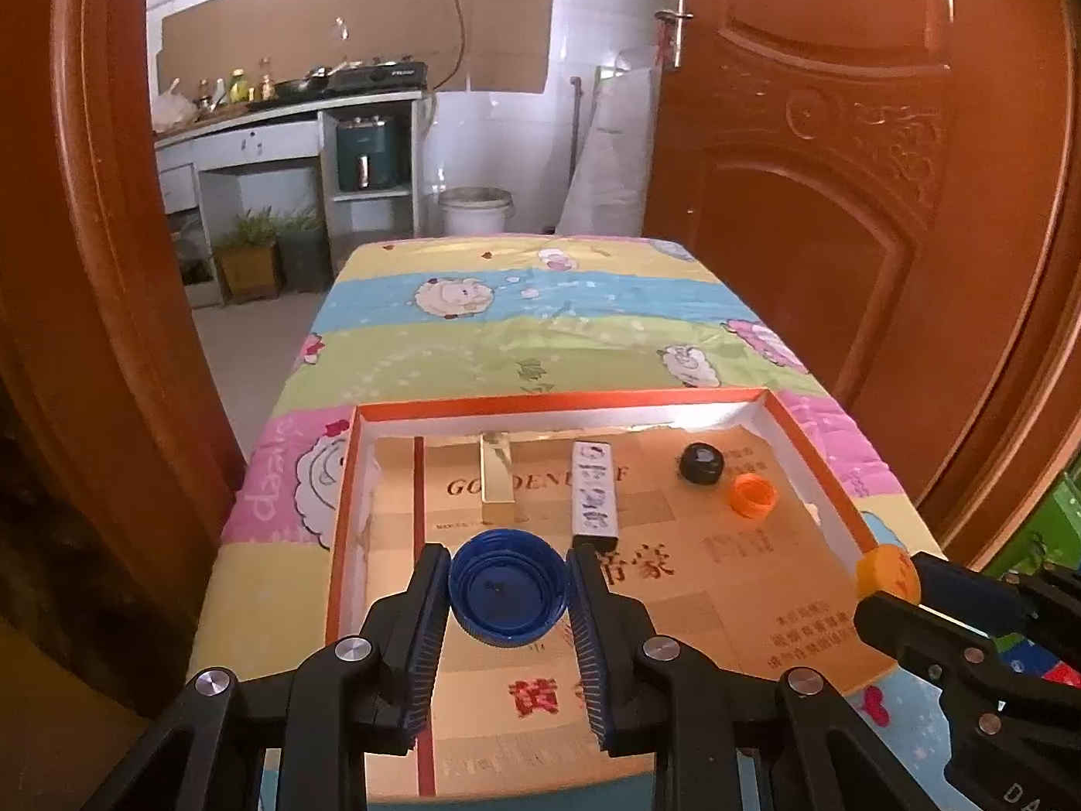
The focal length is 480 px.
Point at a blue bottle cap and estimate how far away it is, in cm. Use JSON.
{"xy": [508, 590], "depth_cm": 11.1}
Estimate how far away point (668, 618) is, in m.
0.217
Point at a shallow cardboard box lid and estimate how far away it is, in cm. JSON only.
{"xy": [822, 477], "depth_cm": 26.7}
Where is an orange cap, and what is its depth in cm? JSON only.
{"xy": [882, 576], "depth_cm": 11.8}
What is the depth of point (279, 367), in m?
1.335
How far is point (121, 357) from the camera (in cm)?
17.0
